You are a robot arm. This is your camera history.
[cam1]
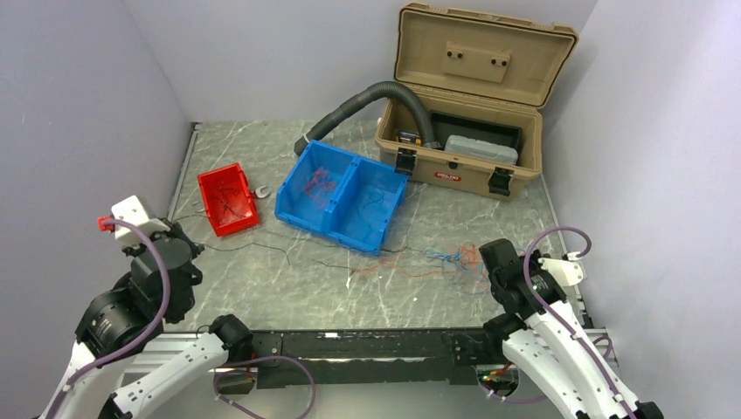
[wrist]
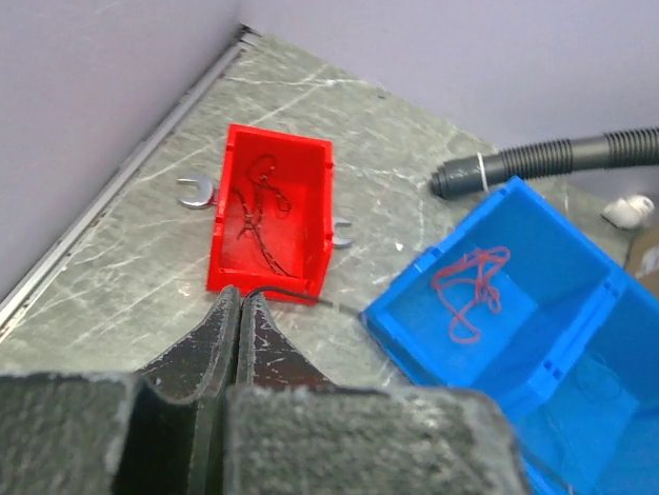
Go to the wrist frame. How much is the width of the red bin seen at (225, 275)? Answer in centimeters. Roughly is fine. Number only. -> 12
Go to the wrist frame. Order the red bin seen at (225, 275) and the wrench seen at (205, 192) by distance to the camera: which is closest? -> red bin
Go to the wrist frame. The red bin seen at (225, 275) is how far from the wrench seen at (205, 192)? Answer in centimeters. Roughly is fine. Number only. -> 14
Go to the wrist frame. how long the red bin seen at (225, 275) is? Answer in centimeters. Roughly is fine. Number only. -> 17
